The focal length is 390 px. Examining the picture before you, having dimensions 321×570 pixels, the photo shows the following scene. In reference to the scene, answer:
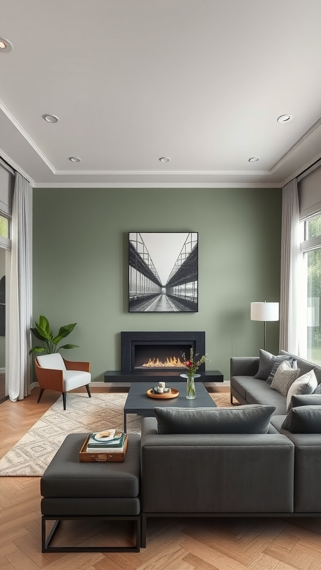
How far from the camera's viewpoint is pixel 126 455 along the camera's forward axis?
2402mm

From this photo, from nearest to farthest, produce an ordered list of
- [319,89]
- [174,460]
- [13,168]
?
1. [174,460]
2. [319,89]
3. [13,168]

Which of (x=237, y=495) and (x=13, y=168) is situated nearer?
(x=237, y=495)

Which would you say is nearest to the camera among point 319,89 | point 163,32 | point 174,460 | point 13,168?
point 174,460

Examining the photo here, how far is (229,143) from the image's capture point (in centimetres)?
456

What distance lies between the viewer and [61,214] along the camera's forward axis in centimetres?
598

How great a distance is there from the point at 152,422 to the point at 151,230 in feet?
12.6

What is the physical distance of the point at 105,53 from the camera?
285 centimetres

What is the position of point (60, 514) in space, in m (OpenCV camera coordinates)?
(-0.53, 1.23, 2.09)

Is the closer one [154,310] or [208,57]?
[208,57]

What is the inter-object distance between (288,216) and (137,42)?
3642 mm

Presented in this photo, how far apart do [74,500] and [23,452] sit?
5.21ft

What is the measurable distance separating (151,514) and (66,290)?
424 centimetres

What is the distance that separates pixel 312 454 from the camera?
7.18ft

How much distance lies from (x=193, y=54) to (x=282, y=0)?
0.72 m

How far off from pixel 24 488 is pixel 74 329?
324 centimetres

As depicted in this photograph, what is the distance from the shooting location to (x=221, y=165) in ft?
17.4

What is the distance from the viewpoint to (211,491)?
217 cm

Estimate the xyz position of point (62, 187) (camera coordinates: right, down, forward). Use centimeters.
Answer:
(-150, -150, 598)

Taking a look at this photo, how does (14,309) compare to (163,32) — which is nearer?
(163,32)

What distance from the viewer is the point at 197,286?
5.97 meters

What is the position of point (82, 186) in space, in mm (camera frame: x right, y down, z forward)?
(-1195, -1510, 5973)

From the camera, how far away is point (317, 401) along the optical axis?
8.23 feet
